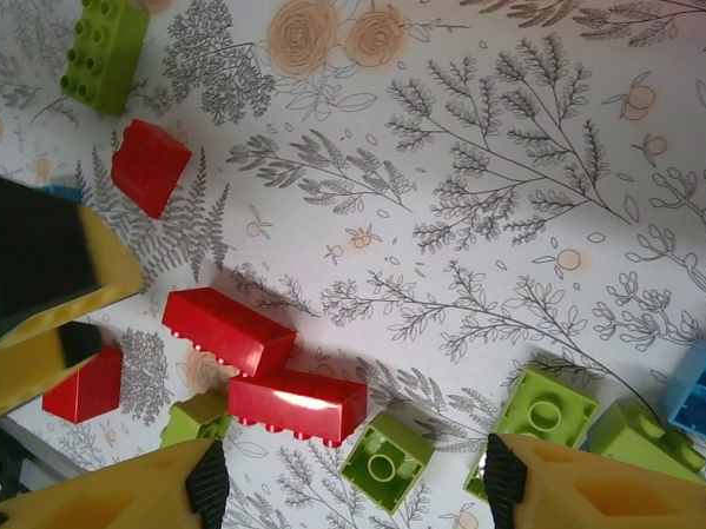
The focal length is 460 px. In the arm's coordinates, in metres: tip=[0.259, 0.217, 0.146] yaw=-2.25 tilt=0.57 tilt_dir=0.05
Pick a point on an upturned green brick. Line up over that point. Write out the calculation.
Upturned green brick: pixel (384, 462)
Going straight down, the gripper lands at: (464, 349)
Gap right in the picture ≈ -0.036 m
Gap up in the picture ≈ -0.053 m
Picture right, in the arm's axes = (cos(yaw), sin(yaw)) = (cos(-2.25), sin(-2.25)) = (-0.628, -0.778)
Picture up, in the arm's axes = (-sin(yaw), cos(yaw)) = (0.778, -0.628)
Move = gap right × picture right + gap up × picture up = -0.036 × (-0.628, -0.778) + (-0.053) × (0.778, -0.628) = (-0.019, 0.061) m
Target = tip + move = (0.259, 0.217) + (-0.019, 0.061) = (0.240, 0.278) m
Length of the move = √((-0.019)² + 0.061²) = 0.064 m
Lined up before moving (within 0.02 m)? 0.064 ≥ 0.02, so no
